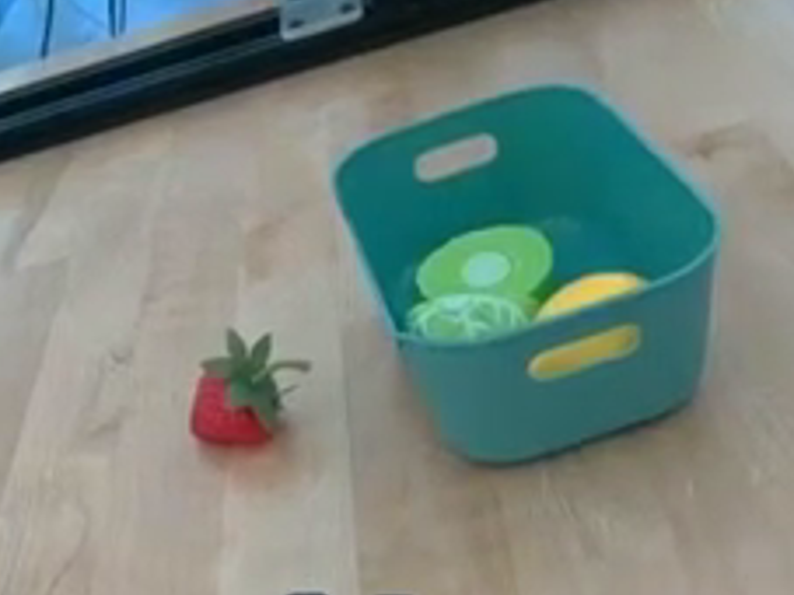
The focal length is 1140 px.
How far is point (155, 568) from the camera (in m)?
0.388
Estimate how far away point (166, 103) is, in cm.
69.6
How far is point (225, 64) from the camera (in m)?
0.681
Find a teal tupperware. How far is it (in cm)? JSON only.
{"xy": [575, 180], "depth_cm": 43.3}
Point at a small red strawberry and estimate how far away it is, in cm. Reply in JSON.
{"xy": [239, 393], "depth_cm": 40.4}
